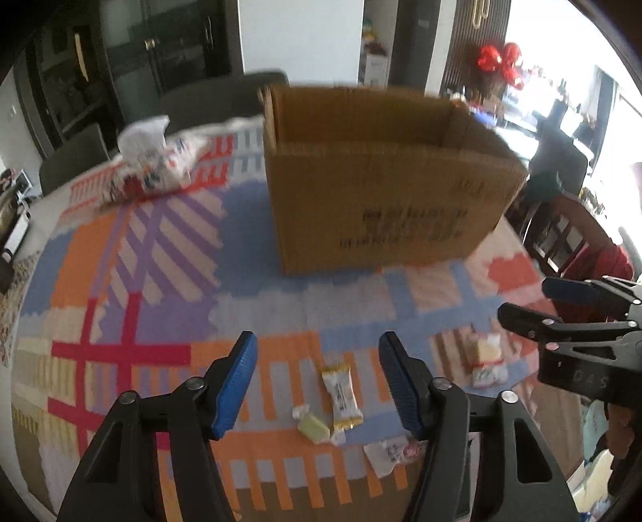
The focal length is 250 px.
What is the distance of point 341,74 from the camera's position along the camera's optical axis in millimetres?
990

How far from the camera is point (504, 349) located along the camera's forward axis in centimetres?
21.0

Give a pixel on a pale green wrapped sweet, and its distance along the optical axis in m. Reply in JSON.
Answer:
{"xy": [314, 426], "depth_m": 0.173}

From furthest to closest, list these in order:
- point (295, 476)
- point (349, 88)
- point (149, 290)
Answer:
point (149, 290)
point (349, 88)
point (295, 476)

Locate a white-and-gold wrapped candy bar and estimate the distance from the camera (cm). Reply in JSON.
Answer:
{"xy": [341, 396], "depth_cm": 18.6}

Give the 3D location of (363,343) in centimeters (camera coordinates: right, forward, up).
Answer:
(4.2, 22.1, -6.6)

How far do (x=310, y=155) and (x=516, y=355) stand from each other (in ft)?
0.967

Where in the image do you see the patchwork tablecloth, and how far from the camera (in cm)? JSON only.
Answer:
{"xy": [133, 281], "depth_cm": 24.9}

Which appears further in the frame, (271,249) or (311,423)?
(271,249)

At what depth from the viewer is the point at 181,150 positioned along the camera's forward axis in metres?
0.329

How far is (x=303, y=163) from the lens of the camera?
13.7 centimetres

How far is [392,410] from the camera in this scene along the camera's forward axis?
18.6 centimetres

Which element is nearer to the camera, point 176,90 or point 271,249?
point 271,249

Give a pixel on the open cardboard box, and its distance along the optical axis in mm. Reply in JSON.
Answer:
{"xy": [381, 189], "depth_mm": 162}

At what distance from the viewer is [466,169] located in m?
0.147

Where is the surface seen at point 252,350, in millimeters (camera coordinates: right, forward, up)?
(-31, 111, -37)

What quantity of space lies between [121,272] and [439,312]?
397 mm

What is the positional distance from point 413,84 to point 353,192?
312.4 centimetres

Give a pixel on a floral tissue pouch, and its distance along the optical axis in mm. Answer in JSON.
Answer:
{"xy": [157, 165], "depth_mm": 297}

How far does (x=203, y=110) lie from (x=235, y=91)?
0.096 meters

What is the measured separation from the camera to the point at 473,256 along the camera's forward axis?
0.278 m

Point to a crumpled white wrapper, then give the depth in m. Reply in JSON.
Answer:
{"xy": [391, 452], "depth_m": 0.155}

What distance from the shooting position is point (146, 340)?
211 mm
